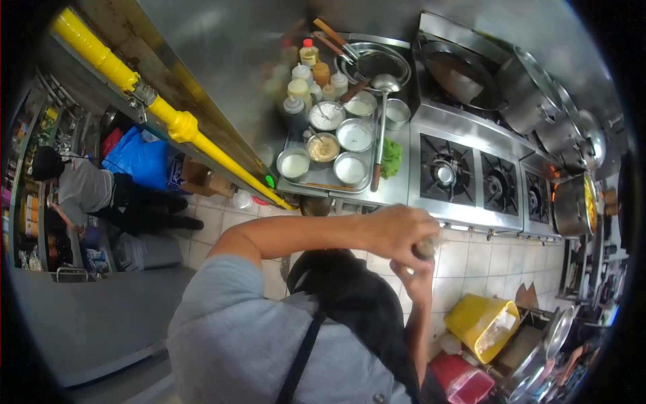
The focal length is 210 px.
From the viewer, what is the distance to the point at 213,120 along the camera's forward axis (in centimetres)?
37.2

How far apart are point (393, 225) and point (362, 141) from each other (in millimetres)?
571

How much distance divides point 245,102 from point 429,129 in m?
0.774

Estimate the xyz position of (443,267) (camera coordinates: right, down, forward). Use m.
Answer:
(0.989, 0.527, 1.369)

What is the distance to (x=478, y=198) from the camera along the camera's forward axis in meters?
0.734

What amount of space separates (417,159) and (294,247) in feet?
2.282

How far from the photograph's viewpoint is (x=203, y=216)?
155.3 centimetres

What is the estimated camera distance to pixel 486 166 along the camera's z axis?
0.764 meters

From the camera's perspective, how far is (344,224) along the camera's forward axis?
323mm

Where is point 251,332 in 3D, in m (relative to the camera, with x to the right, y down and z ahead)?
(-0.063, 0.123, 0.158)

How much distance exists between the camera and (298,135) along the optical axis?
76.5 centimetres

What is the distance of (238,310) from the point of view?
0.173 metres

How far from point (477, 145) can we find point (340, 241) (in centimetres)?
94.3

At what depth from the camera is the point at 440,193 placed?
2.486ft

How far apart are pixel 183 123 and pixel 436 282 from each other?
1.749 m

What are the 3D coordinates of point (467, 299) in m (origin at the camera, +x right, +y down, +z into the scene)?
(1.205, 0.797, 1.215)

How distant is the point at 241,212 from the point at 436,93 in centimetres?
152.8

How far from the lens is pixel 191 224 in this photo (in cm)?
156.4
